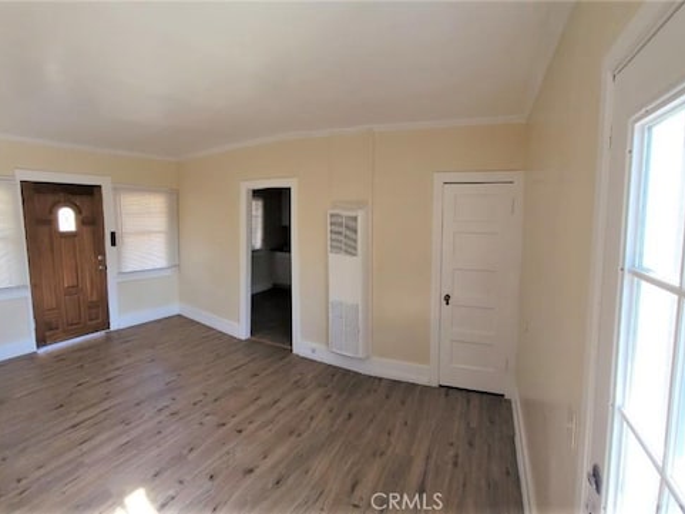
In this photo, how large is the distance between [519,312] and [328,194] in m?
2.06

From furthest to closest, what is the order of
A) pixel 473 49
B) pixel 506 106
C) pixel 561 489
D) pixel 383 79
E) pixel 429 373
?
pixel 429 373 → pixel 506 106 → pixel 383 79 → pixel 473 49 → pixel 561 489

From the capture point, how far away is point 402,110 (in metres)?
2.87

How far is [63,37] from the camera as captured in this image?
1655mm

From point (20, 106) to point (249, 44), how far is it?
227 centimetres

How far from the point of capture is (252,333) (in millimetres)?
4610

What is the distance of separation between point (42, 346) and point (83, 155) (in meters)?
2.37

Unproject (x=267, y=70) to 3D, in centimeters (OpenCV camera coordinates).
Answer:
(-47, -113, 209)

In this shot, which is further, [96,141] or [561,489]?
[96,141]

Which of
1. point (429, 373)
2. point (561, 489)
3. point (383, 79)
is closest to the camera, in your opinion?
point (561, 489)

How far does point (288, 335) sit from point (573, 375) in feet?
12.1

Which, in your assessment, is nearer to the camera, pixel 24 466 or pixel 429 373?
pixel 24 466

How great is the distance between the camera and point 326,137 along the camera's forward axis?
11.7 ft

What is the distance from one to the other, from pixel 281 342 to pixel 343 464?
2214 millimetres

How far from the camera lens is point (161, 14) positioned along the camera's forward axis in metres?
1.52

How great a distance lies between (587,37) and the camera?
125cm

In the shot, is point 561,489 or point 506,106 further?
point 506,106

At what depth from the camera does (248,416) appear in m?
2.74

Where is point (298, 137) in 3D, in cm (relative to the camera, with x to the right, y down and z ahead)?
(-50, -129, 374)

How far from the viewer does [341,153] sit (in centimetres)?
352

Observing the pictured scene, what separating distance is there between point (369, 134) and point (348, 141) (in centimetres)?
23

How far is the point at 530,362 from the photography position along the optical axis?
90.4 inches

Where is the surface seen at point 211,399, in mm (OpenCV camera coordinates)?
(-1159, 1249, 2960)
